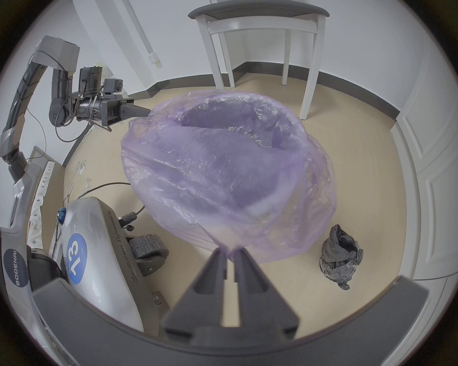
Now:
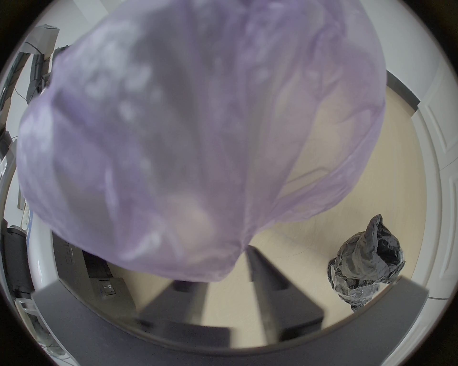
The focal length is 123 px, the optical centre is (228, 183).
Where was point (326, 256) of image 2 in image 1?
[318, 256]
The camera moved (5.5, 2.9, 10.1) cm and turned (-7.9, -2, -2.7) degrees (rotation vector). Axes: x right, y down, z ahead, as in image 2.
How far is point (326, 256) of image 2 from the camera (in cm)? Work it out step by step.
Match in image 1: (318, 256)
Lens distortion: too large to triangulate
Depth ~ 19.2 cm
